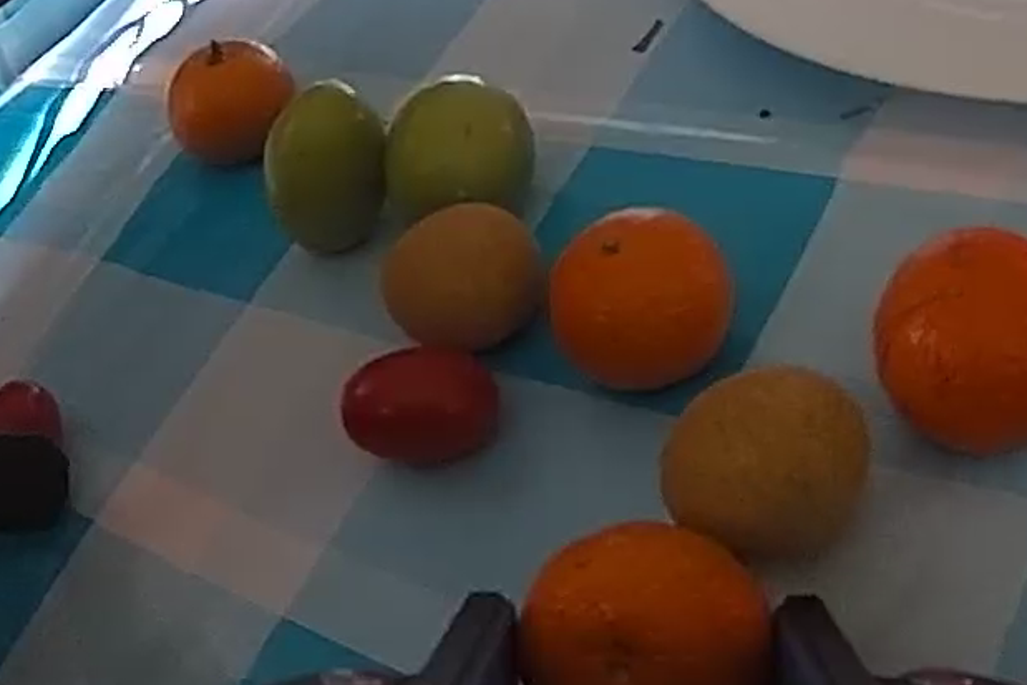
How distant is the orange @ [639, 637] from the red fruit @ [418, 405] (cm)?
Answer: Approximately 8.2 cm.
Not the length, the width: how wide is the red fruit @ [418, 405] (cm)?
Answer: 2.8 cm
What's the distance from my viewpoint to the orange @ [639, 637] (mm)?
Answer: The camera is 134 mm from the orange @ [639, 637].
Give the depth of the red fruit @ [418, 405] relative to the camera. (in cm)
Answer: The camera is 20.4 cm from the red fruit @ [418, 405].
